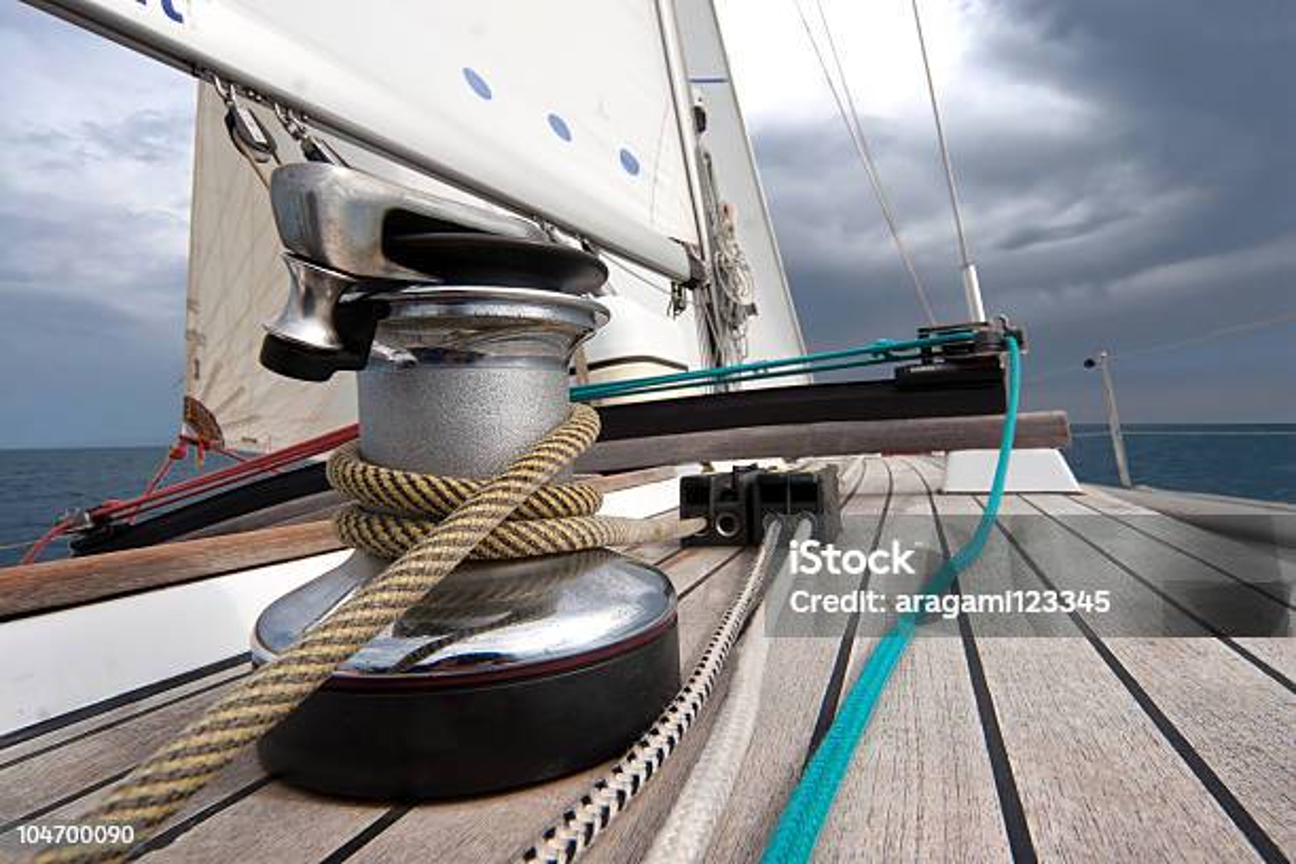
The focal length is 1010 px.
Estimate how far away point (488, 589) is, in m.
0.372
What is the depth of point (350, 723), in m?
0.346
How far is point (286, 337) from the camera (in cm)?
37.0
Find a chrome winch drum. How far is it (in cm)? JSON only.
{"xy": [486, 619], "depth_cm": 35.9}
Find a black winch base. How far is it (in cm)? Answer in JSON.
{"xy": [473, 727], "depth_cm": 34.6}
